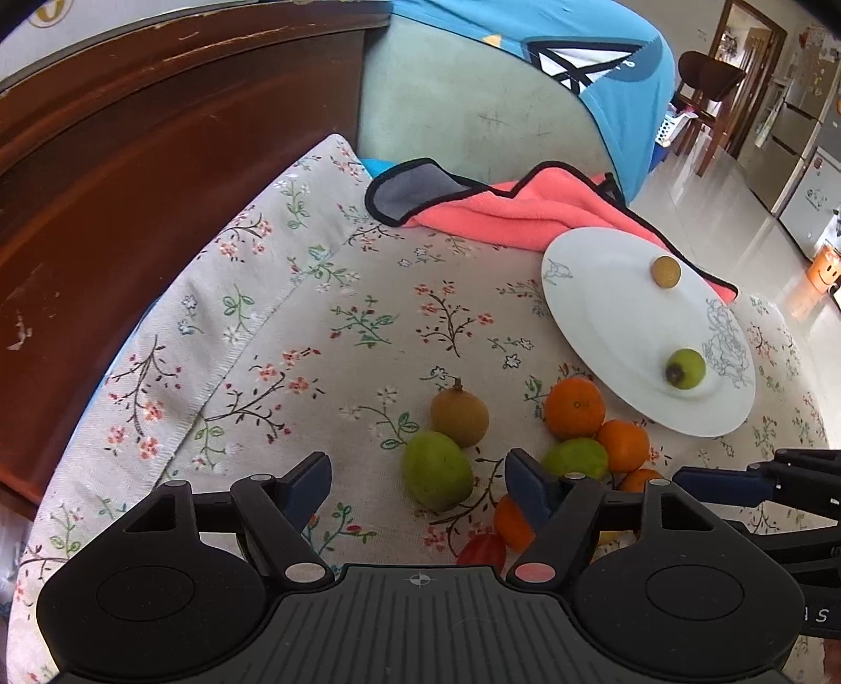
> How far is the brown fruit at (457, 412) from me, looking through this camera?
17.9 cm
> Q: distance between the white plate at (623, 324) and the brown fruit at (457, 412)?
16.1 cm
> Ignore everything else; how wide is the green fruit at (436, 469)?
2.8 cm
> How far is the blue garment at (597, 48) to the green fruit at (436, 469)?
37.8 cm
